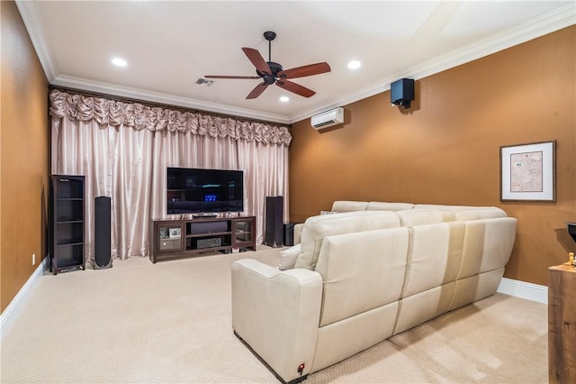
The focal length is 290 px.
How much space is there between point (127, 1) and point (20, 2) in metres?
0.86

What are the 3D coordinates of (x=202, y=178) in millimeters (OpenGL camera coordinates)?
(-1496, 227, -5113)

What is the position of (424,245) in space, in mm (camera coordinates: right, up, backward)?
(949, -373, -2045)

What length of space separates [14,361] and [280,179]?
16.6ft

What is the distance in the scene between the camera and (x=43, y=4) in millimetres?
2619

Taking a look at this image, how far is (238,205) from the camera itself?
551cm

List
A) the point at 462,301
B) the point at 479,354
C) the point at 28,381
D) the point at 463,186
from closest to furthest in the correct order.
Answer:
the point at 28,381, the point at 479,354, the point at 462,301, the point at 463,186

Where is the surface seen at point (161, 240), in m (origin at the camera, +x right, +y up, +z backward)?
(-1.99, -0.76, -4.62)

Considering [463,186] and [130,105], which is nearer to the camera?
[463,186]

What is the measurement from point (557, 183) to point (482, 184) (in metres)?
0.65

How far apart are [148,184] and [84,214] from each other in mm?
1114

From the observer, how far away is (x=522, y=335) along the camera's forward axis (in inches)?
87.5

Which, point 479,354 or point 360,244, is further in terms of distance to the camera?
point 479,354

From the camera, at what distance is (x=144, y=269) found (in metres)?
4.04

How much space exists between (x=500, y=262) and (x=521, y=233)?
462mm

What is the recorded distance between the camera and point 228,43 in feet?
10.8

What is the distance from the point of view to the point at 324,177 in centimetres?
571

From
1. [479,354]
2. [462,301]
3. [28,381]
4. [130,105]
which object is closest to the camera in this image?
[28,381]

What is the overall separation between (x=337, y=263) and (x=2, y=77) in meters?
2.73

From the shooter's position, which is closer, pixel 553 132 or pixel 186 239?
pixel 553 132

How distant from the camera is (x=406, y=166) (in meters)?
4.23

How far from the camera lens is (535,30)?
295 centimetres

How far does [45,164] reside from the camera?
12.9ft
